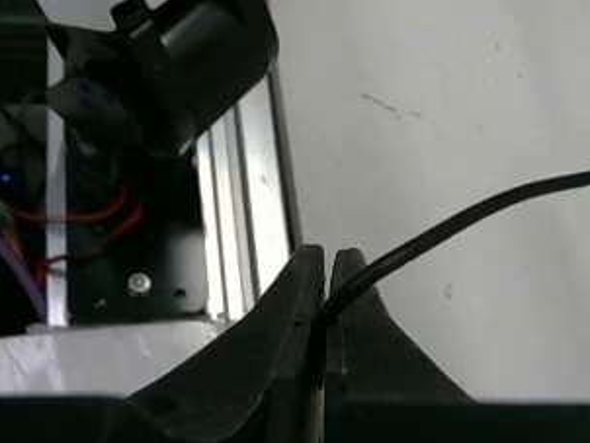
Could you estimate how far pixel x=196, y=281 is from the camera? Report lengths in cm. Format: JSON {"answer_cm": 41.1}
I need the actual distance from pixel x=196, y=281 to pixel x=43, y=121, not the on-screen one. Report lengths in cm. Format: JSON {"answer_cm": 12.3}
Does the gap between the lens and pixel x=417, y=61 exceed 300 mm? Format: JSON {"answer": true}
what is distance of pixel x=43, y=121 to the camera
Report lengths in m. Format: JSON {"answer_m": 0.429}
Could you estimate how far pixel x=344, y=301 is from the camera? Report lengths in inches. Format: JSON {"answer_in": 4.4}
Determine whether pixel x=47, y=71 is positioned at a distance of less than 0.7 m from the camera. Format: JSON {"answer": true}
